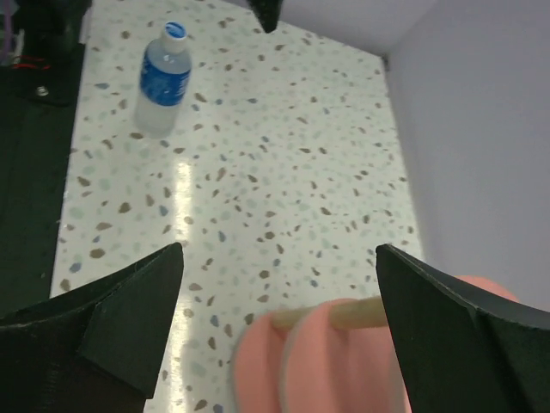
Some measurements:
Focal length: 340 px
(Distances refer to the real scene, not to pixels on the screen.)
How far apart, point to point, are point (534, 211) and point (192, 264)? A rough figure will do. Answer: Roughly 61 cm
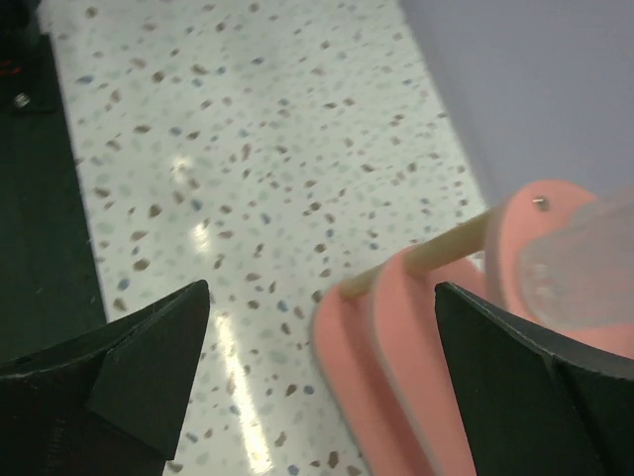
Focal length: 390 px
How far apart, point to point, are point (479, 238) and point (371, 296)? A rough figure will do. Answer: Roughly 13 cm
